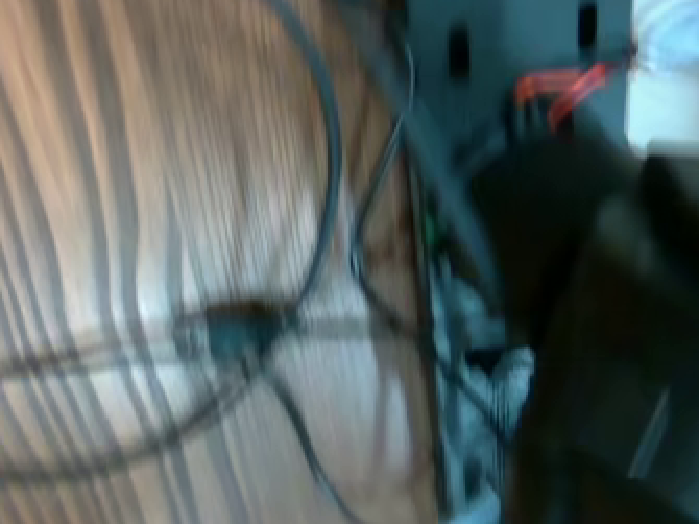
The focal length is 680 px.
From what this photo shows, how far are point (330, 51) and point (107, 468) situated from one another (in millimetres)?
184

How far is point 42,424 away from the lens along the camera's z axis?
25.0 cm

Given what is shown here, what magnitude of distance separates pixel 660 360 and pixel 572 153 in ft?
0.263

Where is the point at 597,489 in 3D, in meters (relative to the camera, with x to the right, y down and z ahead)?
(0.028, 0.026, 0.082)

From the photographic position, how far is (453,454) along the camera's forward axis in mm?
286

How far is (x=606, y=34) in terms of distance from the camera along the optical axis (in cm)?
20.8

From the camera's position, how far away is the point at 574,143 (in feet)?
0.587

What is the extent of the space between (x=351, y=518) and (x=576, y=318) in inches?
8.79

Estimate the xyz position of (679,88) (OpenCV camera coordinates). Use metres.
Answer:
(0.116, -0.062, 0.252)

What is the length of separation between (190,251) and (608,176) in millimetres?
135

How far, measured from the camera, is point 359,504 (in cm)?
31.3

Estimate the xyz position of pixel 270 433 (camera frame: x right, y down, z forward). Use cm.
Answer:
(-3.3, 7.0, 28.0)

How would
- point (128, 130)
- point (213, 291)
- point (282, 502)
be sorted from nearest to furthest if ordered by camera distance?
1. point (128, 130)
2. point (213, 291)
3. point (282, 502)

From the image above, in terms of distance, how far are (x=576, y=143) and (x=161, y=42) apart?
0.398 ft

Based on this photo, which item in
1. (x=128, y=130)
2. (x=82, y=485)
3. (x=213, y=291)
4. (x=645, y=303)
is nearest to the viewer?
(x=645, y=303)

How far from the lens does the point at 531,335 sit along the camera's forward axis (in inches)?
7.02

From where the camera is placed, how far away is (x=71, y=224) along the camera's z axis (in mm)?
216

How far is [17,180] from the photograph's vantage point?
204 mm

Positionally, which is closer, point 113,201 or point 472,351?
point 113,201

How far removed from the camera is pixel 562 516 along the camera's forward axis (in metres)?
0.092

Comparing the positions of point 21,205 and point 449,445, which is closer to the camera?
point 21,205

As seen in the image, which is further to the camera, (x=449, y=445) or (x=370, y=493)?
(x=370, y=493)

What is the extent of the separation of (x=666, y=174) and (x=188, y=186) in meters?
0.143
